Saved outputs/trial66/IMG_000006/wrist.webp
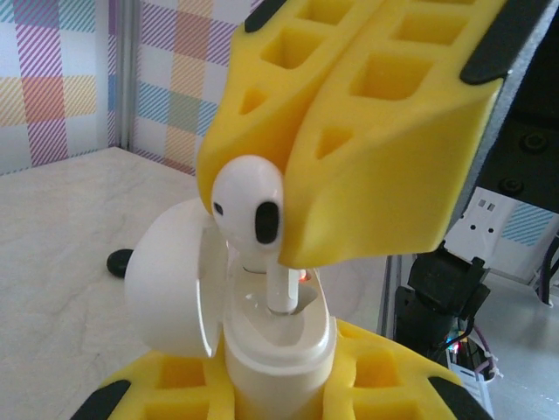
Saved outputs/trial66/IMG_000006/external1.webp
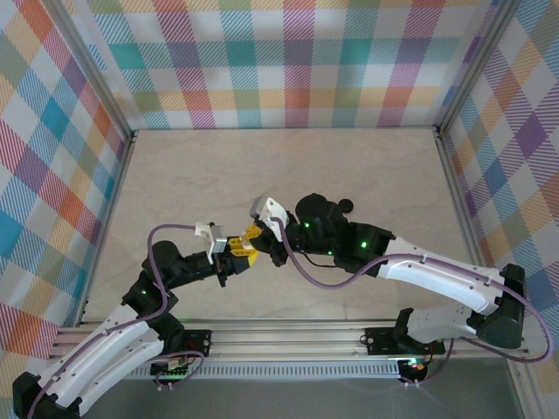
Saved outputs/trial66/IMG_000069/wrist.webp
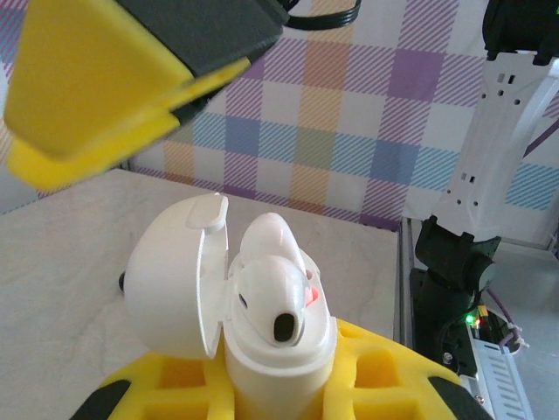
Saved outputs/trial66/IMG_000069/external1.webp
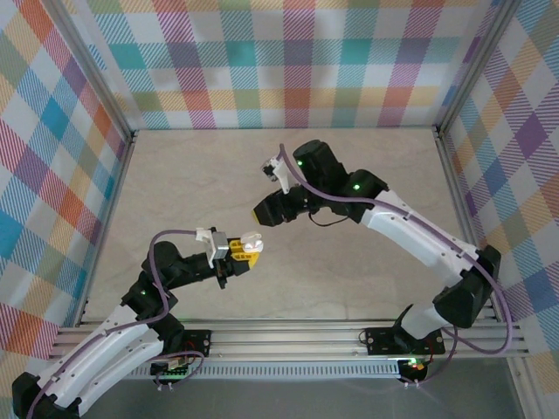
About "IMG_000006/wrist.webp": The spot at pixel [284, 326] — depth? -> 6.2 cm.
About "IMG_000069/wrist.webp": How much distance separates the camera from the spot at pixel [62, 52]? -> 6.8 cm.
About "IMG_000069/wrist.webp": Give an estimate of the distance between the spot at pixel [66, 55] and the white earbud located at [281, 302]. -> 6.5 cm.
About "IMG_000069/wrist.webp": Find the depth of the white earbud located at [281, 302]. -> 6.0 cm.
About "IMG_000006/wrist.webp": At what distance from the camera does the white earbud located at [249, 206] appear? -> 4.8 cm.
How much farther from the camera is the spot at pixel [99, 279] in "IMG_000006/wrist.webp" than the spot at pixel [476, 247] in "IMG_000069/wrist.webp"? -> 6.6 cm.
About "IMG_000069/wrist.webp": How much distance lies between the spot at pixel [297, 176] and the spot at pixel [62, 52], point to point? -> 75.6 cm.
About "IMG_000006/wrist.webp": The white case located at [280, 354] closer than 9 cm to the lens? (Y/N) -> Y.
